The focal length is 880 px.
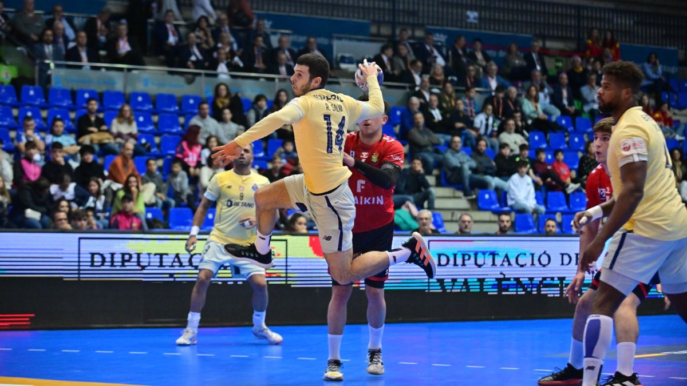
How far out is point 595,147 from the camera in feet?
22.9

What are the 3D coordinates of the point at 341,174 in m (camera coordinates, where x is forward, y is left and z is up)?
(6.96, 0.02, 0.15)

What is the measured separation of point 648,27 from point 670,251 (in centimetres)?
2330

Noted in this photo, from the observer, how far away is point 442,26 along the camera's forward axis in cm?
2467

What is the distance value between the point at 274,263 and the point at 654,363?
18.0ft

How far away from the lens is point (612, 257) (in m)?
5.61

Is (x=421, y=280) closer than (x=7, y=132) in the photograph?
Yes

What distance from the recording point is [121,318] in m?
11.6

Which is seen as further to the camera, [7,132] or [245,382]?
[7,132]

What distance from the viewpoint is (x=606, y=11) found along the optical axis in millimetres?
26578

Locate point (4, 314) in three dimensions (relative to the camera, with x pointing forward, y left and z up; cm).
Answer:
(1106, 424, -153)

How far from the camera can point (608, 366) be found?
26.6 ft

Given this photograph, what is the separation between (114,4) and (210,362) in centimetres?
1386

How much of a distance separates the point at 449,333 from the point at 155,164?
5.99 m

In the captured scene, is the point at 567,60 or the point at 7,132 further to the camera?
the point at 567,60

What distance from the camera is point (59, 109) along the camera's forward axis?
1616 centimetres

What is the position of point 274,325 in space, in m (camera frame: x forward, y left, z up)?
(12.24, 0.96, -1.83)

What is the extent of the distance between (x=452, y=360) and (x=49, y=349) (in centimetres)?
418

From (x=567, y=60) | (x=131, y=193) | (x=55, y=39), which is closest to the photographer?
(x=131, y=193)

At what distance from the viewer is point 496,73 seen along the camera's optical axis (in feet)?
72.5

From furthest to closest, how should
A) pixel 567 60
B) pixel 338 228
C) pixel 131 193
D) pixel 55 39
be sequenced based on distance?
1. pixel 567 60
2. pixel 55 39
3. pixel 131 193
4. pixel 338 228

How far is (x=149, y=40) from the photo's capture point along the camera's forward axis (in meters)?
18.6

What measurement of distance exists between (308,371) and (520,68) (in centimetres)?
1594
